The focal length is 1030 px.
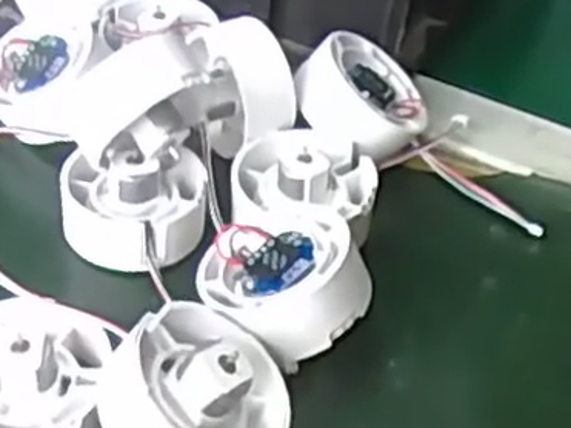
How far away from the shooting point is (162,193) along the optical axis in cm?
39.1

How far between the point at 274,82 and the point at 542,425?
0.158 metres

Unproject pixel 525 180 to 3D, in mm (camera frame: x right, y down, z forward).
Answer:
(96, -14, 426)

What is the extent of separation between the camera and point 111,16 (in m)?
0.463

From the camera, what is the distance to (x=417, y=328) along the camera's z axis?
1.247ft

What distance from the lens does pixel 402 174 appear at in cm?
43.3

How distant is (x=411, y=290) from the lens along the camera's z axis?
0.392 m

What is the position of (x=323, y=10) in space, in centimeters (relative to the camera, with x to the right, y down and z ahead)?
(1.7, -9.0, 45.6)

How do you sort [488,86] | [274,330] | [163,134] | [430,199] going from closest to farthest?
[274,330] → [163,134] → [430,199] → [488,86]

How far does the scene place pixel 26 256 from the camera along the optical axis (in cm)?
40.3

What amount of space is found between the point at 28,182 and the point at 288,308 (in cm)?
14.9

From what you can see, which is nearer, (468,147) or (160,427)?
(160,427)

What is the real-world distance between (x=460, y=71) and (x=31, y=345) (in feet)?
1.766

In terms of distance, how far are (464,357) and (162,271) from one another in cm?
11.1

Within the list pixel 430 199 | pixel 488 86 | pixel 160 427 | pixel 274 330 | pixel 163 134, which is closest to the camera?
pixel 160 427

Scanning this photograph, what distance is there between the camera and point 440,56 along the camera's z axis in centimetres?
76.7

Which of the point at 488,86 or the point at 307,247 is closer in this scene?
the point at 307,247

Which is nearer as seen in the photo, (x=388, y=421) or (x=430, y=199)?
(x=388, y=421)

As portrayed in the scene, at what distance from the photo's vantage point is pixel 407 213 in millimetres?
419

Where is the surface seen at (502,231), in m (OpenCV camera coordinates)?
(0.084, 0.007, 0.415)

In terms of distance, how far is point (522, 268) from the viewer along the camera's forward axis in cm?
40.3

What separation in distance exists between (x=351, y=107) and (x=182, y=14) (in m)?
0.096

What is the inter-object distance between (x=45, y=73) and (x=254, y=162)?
95mm
